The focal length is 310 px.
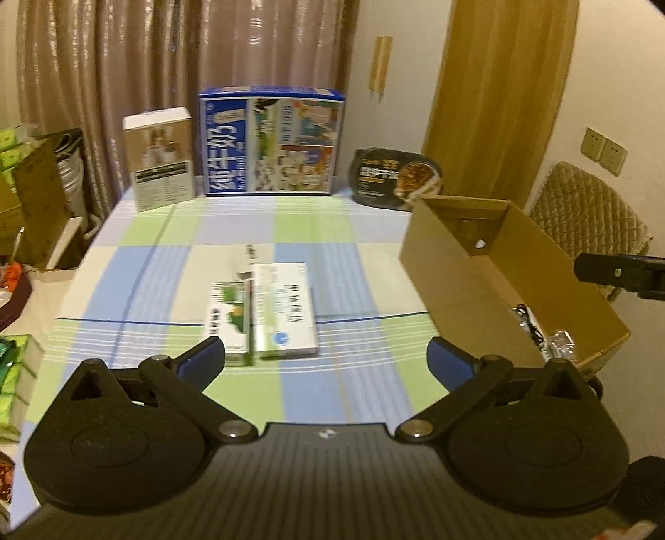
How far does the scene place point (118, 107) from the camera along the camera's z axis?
1.10m

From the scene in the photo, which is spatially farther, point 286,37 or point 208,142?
point 286,37

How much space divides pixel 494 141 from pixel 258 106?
0.68 m

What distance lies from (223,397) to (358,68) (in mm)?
1312

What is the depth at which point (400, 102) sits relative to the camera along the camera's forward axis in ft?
2.80

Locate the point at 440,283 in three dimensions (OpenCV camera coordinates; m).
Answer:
(0.154, 0.025, 0.403)

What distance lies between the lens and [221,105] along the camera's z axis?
49.8 centimetres

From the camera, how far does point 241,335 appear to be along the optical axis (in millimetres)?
343

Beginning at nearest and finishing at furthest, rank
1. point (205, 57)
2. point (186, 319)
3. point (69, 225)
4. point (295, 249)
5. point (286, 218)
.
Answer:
1. point (186, 319)
2. point (295, 249)
3. point (286, 218)
4. point (69, 225)
5. point (205, 57)

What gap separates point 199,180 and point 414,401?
57.8 cm

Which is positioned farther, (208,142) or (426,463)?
(208,142)

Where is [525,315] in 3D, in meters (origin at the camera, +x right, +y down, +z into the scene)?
(0.300, 0.076, 0.395)

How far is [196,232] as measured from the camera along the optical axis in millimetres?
526

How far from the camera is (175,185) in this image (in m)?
0.56

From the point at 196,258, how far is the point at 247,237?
0.10 metres

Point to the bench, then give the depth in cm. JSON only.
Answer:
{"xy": [137, 274], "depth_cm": 42.5}

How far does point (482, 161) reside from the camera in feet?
2.69

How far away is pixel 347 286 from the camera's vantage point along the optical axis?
0.47 metres
